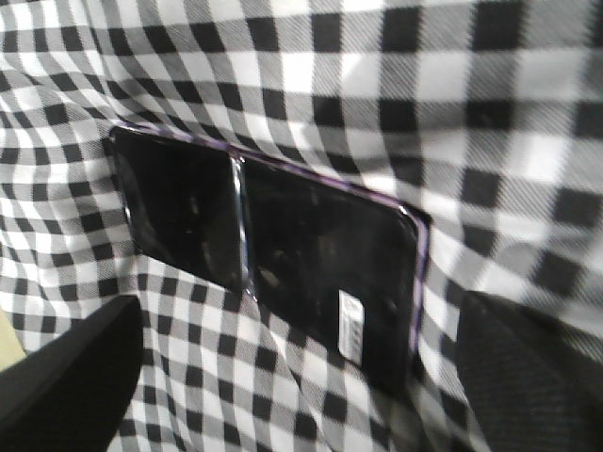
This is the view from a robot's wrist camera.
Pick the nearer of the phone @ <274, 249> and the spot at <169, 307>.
The phone @ <274, 249>.
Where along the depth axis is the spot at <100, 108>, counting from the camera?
Approx. 21.5 cm.
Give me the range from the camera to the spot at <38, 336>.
Approx. 27.0 cm.
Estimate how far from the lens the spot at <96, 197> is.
Approx. 24.4 cm.
